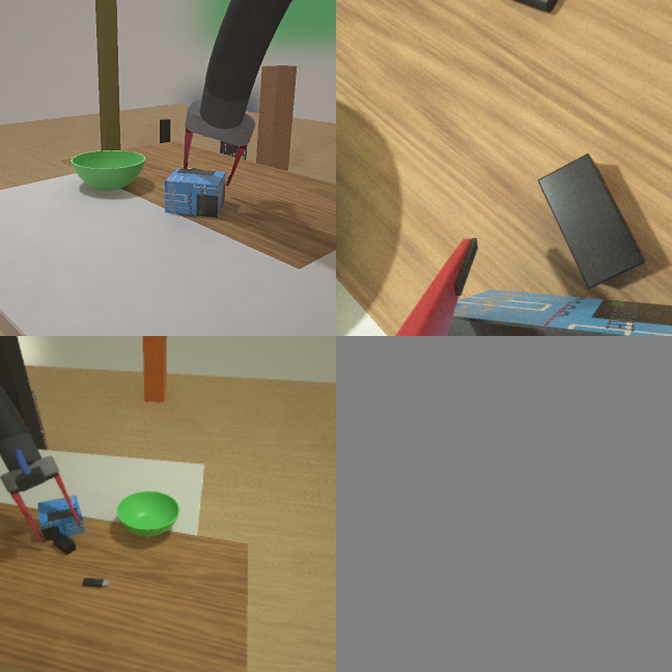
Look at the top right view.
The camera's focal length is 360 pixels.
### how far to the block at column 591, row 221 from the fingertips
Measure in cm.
1.4 centimetres

